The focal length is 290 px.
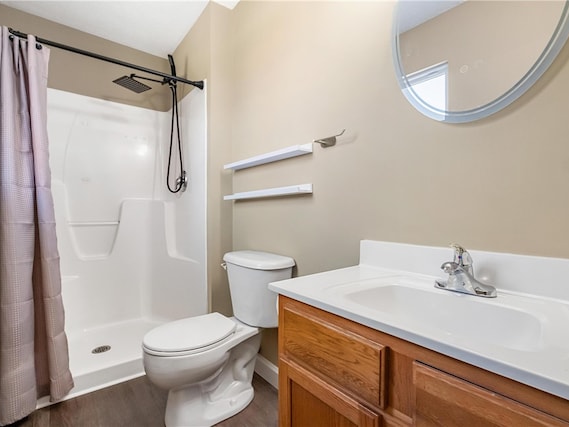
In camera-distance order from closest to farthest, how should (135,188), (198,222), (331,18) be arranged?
(331,18) → (198,222) → (135,188)

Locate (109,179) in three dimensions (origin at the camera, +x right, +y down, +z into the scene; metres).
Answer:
(-1.47, -0.28, 2.37)

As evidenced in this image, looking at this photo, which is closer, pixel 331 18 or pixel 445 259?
pixel 445 259

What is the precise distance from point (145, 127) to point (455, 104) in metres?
2.44

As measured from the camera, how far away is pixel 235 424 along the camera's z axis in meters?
1.39

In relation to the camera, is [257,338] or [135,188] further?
[135,188]

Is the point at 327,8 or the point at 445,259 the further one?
the point at 327,8

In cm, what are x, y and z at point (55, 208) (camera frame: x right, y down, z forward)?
(-172, -4, 212)

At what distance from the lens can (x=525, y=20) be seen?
0.79 metres

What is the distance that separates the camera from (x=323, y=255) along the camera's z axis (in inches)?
53.4

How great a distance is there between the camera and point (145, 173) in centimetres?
255

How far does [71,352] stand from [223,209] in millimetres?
1415

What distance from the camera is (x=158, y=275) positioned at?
2.46 meters

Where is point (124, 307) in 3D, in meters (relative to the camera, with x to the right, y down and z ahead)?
(-1.36, 0.80, 2.40)

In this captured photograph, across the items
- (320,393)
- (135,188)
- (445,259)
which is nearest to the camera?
(320,393)

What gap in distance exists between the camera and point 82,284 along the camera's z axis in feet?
7.23

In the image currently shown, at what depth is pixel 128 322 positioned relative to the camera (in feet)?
7.85

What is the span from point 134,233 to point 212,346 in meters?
1.59

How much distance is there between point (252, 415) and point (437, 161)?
1.46m

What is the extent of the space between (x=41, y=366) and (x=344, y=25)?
2.27m

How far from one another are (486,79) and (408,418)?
93 cm

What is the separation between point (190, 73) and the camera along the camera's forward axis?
223cm

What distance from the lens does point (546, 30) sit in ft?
2.49
